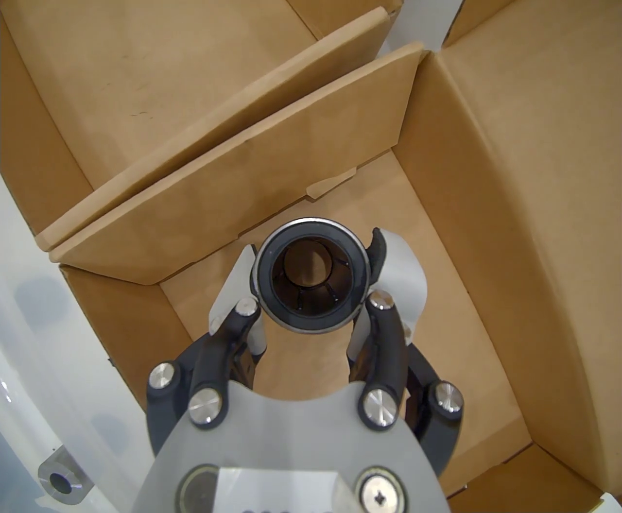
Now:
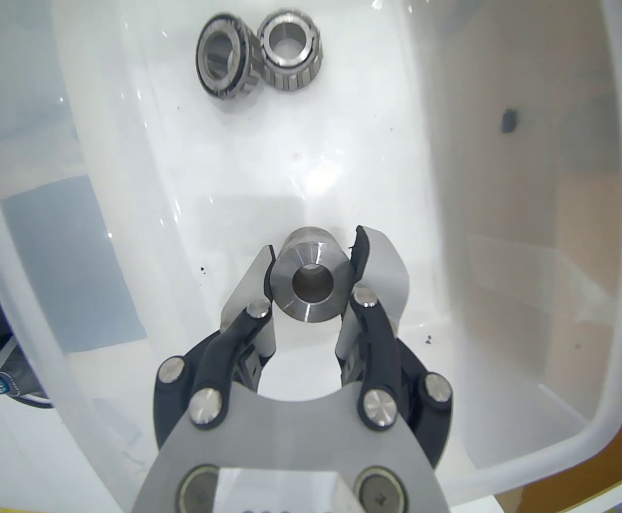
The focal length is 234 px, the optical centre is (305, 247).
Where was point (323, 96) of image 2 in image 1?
[76, 318]
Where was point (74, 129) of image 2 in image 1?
out of view
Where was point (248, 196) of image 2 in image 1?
[59, 397]
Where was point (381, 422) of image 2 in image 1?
on the gripper
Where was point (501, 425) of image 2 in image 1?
out of view
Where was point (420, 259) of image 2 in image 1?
hidden
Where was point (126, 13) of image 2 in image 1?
out of view
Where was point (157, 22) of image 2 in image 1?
out of view
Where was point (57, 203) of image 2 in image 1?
out of view
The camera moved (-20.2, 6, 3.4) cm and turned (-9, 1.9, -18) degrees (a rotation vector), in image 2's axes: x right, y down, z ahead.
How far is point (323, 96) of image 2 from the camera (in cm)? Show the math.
In image 1: (76, 318)
Lens distortion: too large to triangulate
Depth ~ 13.5 cm
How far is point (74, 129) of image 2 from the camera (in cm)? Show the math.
In image 1: out of view, so can't triangulate
Depth ~ 13.6 cm
